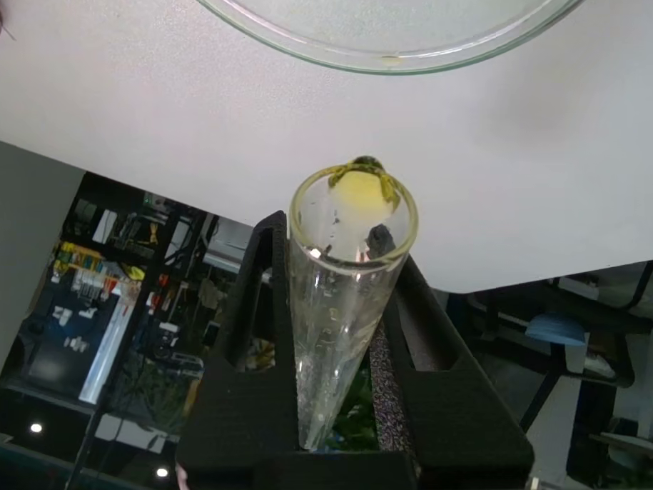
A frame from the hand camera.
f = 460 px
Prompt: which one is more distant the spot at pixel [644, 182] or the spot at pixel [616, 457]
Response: spot at pixel [616, 457]

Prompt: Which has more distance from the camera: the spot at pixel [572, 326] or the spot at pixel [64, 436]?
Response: spot at pixel [64, 436]

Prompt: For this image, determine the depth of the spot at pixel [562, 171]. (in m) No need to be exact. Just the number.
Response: 0.2

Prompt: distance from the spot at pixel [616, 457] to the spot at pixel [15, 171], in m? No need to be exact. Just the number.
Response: 3.4

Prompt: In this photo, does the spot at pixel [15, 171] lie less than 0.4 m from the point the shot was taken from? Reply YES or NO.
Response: NO

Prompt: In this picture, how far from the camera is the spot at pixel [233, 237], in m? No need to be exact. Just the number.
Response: 2.8

